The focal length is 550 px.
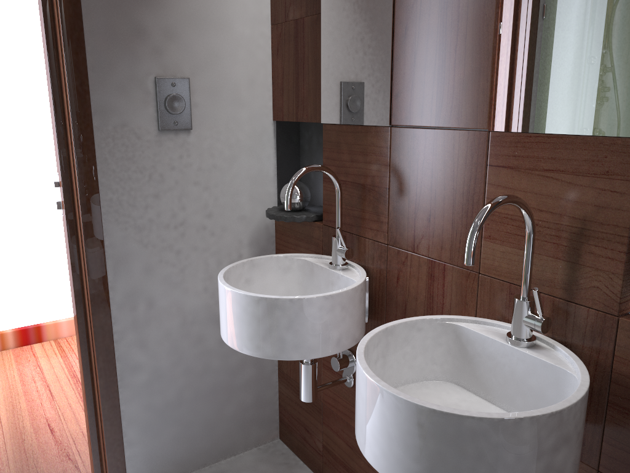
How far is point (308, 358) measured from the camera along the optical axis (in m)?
1.38

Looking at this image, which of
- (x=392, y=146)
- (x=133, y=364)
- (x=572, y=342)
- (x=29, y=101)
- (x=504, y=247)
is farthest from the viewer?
(x=29, y=101)

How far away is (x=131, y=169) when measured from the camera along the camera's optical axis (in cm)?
169

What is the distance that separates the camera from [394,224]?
1.46 metres

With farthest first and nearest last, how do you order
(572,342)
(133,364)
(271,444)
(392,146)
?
(271,444) > (133,364) > (392,146) > (572,342)

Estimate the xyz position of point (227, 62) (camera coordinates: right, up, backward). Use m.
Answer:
(-0.29, 0.57, -1.80)

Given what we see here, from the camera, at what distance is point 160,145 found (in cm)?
173

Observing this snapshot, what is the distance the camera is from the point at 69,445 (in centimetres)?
218

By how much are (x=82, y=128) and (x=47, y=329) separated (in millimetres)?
1960

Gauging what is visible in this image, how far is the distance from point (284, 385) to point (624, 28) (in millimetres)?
1656

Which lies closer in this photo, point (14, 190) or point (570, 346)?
point (570, 346)

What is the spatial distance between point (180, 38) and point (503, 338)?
1290mm

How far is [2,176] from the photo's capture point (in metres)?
2.88

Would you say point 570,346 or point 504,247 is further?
point 504,247

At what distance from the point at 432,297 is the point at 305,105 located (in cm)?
76

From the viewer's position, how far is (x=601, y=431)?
3.41ft

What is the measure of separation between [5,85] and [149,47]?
5.28 ft

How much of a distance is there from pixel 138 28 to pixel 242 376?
126 centimetres

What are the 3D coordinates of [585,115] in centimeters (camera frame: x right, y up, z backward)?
(49, 22, -98)

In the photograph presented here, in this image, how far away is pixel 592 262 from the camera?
3.32ft

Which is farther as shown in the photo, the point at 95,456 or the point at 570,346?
the point at 95,456

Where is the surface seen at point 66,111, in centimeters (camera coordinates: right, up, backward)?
(-72, 36, -159)

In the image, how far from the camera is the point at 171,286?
184 cm
